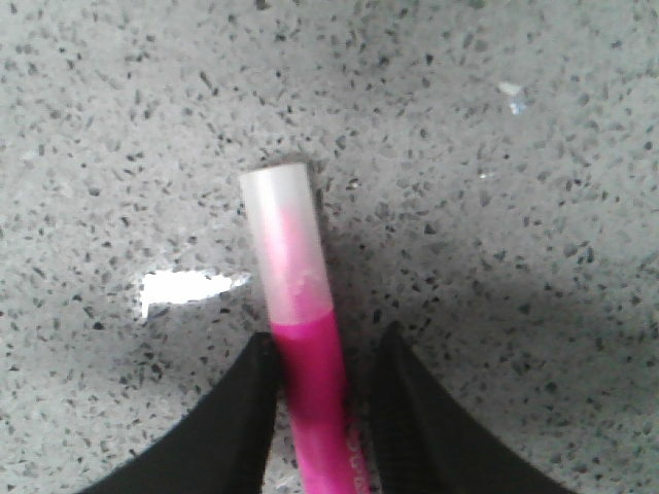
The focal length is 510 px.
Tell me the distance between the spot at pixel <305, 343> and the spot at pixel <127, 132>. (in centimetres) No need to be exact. about 6 cm
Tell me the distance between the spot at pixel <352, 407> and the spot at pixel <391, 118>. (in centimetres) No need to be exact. about 7 cm
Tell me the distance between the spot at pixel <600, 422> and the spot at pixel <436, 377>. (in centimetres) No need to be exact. about 4 cm
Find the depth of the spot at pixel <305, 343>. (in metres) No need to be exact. about 0.10 m
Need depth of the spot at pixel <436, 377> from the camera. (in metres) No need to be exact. about 0.12 m
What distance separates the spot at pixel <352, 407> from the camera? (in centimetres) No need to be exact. about 11 cm
